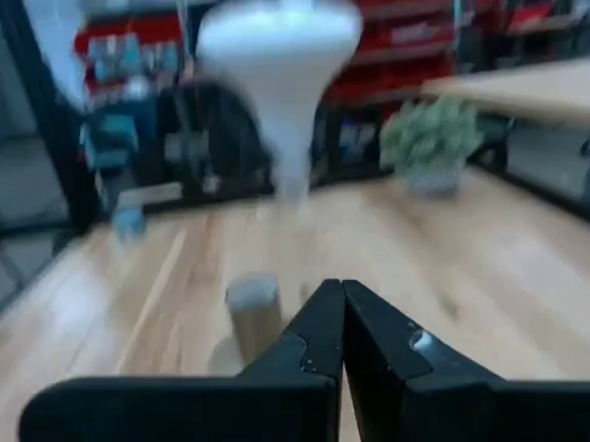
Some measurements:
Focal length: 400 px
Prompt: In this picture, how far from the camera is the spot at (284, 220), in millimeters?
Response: 620

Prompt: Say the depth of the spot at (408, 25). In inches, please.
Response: 93.8

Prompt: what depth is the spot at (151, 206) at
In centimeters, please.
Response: 73.3

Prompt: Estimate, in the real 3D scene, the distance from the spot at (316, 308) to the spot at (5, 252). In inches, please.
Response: 33.0

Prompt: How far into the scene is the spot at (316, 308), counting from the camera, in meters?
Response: 0.085

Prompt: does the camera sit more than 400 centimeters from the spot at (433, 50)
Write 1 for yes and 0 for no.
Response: 0

